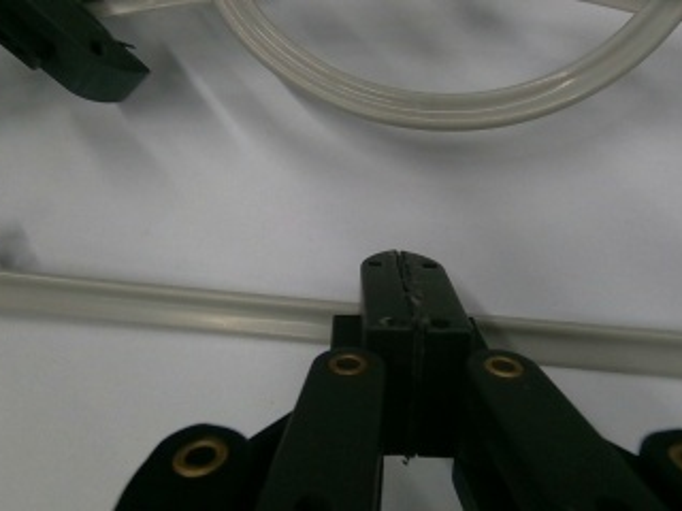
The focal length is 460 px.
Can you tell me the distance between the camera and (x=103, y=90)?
0.419 ft

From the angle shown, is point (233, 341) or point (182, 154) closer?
point (233, 341)

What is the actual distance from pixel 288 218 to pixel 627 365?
9.5 centimetres

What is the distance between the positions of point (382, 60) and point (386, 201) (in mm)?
50

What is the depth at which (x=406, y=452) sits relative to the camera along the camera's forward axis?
7.7 centimetres

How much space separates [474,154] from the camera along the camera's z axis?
0.473 feet

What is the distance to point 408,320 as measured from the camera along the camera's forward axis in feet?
0.252

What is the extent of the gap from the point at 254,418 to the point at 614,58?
105 millimetres

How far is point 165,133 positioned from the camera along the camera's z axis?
0.154 m

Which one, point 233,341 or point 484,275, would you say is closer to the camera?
point 233,341

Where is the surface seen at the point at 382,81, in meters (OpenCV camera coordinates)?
(0.014, -0.056, 0.150)

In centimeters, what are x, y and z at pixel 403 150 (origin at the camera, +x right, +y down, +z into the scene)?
(2.0, -3.3, 14.6)

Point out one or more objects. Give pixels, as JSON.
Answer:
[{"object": "hanger bar", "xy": [111, 299]}]

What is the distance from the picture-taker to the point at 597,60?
93mm

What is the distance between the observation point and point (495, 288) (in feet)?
0.420

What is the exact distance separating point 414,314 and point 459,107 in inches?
2.22

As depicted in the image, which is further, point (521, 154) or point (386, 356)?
point (521, 154)

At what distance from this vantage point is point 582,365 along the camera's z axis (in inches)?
3.74
